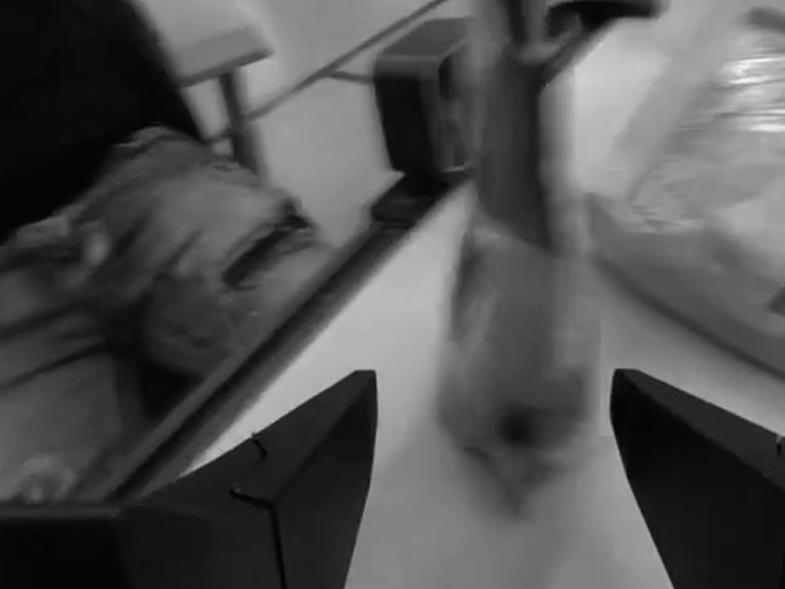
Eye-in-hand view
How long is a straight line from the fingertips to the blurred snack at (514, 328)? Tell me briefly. 1.2 in in a straight line.
